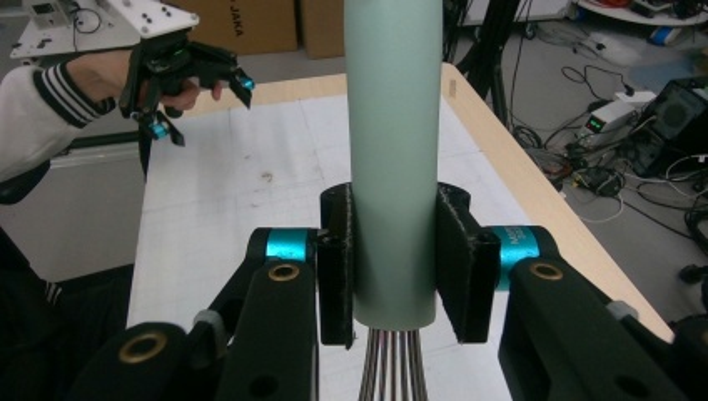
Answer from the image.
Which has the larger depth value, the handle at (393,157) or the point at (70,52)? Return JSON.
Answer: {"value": "point at (70,52)"}
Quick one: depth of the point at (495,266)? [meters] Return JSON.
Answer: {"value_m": 0.07}
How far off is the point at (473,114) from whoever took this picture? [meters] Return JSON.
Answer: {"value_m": 0.66}
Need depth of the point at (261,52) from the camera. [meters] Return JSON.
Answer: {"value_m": 1.98}
